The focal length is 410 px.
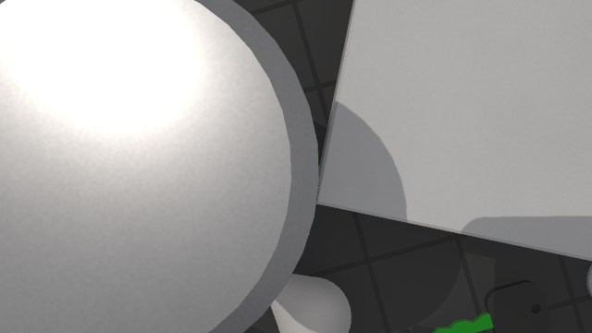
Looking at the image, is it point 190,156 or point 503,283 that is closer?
point 190,156

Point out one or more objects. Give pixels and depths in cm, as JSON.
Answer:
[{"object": "can", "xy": [148, 166], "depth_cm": 6.0}, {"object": "bulb", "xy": [312, 306], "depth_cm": 15.3}, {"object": "box", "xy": [467, 119], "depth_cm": 10.4}, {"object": "key", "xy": [508, 312], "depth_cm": 17.4}]

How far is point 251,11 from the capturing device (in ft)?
0.599

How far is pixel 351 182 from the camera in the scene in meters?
0.105

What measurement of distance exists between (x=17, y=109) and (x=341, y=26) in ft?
0.474

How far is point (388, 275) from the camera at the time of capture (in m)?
0.180

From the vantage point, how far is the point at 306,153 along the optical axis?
6.2 cm

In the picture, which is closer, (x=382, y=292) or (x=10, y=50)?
(x=10, y=50)

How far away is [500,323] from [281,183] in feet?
0.520

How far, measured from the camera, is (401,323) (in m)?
0.179

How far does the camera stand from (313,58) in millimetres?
181

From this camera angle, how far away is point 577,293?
0.576 feet

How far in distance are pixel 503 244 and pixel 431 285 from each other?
0.036 meters

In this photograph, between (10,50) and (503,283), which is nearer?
(10,50)

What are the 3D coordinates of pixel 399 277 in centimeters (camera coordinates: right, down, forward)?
(4.5, 4.9, 17.9)

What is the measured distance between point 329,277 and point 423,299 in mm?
41

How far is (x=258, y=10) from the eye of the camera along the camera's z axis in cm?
18.2

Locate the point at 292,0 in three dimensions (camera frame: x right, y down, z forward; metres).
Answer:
(-0.001, -0.073, 0.182)
